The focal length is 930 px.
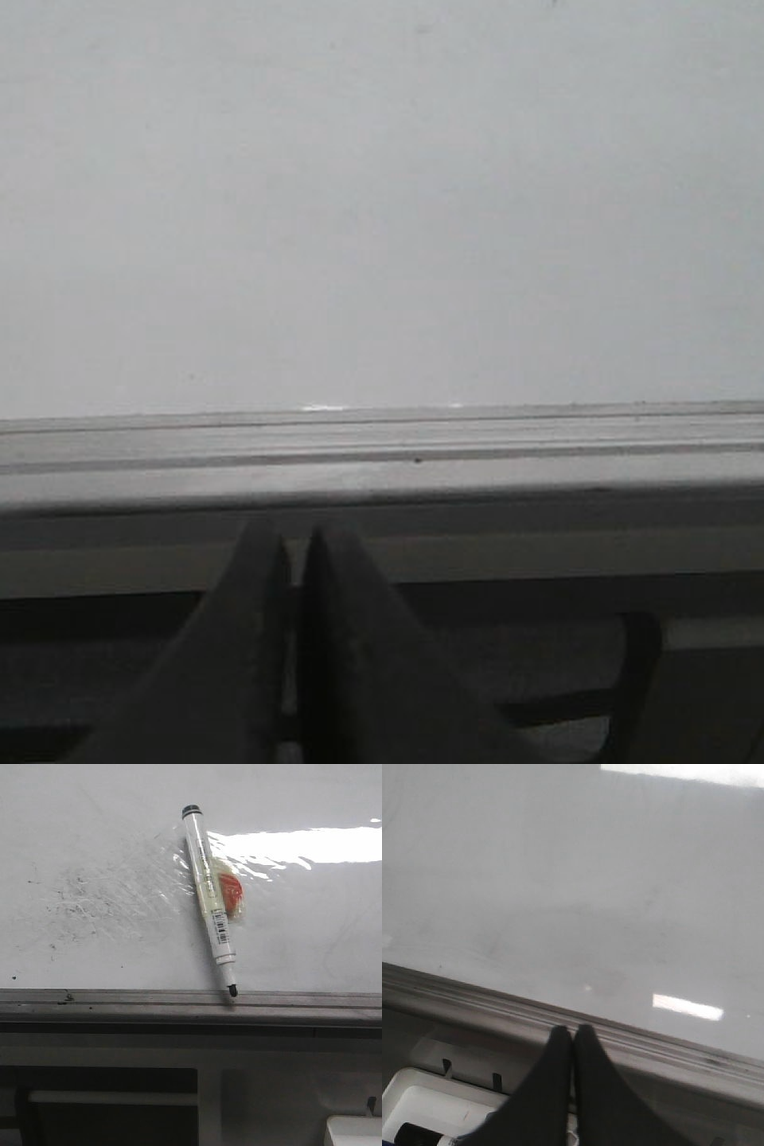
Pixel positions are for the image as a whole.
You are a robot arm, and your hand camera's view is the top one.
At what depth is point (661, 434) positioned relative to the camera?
0.20 m

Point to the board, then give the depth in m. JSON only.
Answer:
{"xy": [260, 187], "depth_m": 0.192}

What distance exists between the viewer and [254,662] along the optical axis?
0.08m

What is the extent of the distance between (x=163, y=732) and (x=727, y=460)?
0.530 ft

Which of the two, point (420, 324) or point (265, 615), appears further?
point (420, 324)

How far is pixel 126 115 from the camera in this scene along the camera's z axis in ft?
0.62

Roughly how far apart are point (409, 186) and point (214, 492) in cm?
7.6

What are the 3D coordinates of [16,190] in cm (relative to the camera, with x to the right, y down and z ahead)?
(-7.6, -4.0, 18.7)

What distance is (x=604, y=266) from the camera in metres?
0.20

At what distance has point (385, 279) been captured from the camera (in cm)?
19.5

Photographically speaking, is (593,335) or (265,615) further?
(593,335)

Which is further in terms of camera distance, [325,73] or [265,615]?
[325,73]

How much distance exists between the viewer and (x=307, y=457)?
19.1 cm

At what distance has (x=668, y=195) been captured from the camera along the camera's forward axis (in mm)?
206

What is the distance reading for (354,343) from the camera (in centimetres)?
19.4

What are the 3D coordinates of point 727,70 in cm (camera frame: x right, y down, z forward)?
(7.5, -6.8, 20.9)

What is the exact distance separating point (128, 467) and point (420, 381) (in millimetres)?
62

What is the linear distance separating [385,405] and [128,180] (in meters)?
0.07
